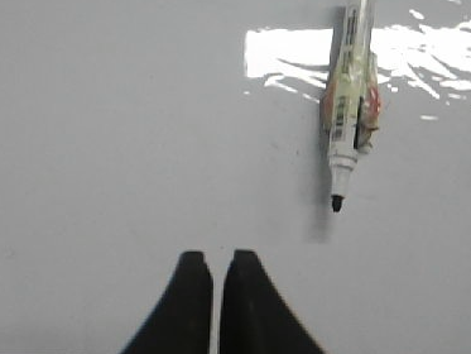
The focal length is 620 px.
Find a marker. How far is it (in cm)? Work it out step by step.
Location: (350, 94)
Edges: (328, 87), (375, 86)
Apparent size = sqrt((375 - 328)**2 + (87 - 86)**2) = 47 px
True size ~ 2.4 cm
Depth = focal length * true size / apparent size = 620 * 2.4 / 47 = 31.7 cm
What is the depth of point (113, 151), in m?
0.328
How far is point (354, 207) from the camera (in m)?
0.318
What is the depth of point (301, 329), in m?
0.086
